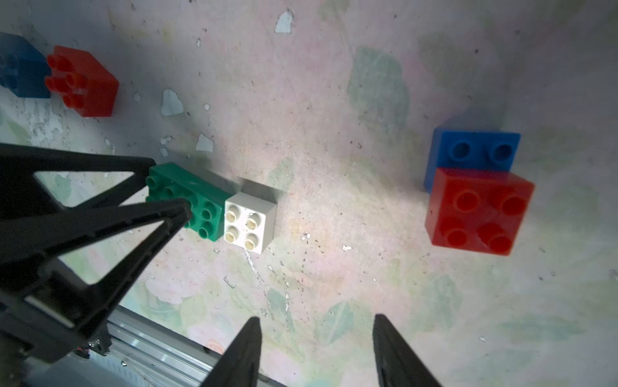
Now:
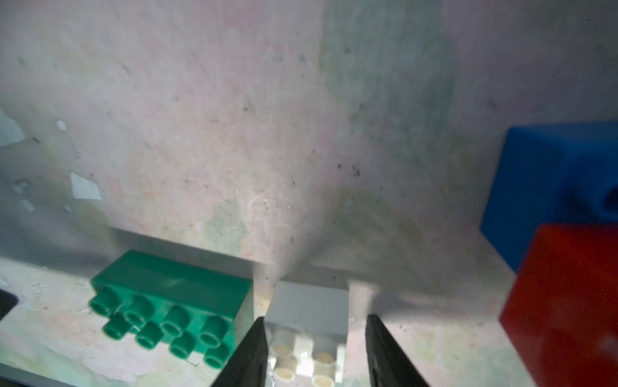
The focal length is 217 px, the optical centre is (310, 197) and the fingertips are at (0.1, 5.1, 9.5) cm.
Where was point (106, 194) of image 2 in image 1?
[216, 148]
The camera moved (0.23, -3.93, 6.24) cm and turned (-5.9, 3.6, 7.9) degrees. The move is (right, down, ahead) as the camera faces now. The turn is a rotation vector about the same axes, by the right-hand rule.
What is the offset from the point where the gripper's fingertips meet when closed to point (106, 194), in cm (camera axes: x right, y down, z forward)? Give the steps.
Same point in image 1: (216, 148)
Lens distortion: small
With the camera's turn undone = (216, 148) rotated by (5.9, -3.6, -7.9) degrees = (189, 137)
Shift in x = 189 - 106 = 83 px
Pixels from centre = 189 - 310 = -121 px
Depth = (focal length * move right - pixels from centre * move ahead) / shift = (217 * 0.23 - (-121) * 6.24) / 83 = (49.91 - (-755.04)) / 83 = 804.95 / 83 = 9.7 cm
Right of the camera = (x - centre x) * depth / focal length = (106 - 310) * 9.7 / 217 = -9.1 cm
Down from the camera = (y - centre y) * depth / focal length = (194 - 197) * 9.7 / 217 = -0.1 cm
Offset = (right, down, depth) - fingertips = (-9.1, -0.1, 9.7) - (0.1, 5.1, 9.5) = (-9.2, -5.2, 0.2) cm
If I closed now, would that point be between the fingertips? no
